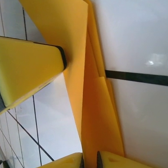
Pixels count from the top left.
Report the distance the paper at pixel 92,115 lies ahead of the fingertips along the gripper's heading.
0.012 m
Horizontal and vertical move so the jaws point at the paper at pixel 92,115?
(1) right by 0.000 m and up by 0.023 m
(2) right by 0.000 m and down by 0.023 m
1
